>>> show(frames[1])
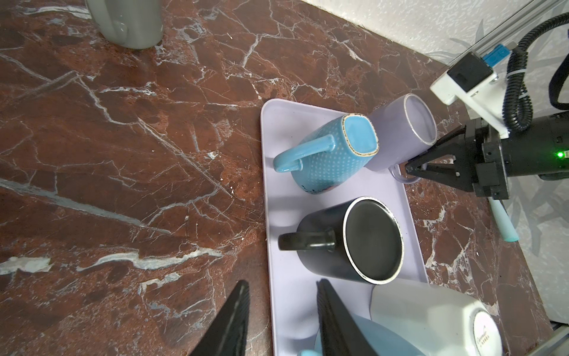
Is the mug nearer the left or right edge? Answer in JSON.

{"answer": "right"}

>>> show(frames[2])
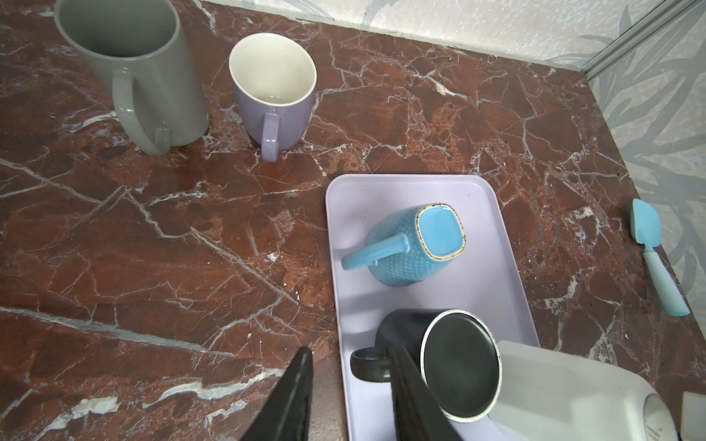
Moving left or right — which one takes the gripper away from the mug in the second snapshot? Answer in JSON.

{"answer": "right"}

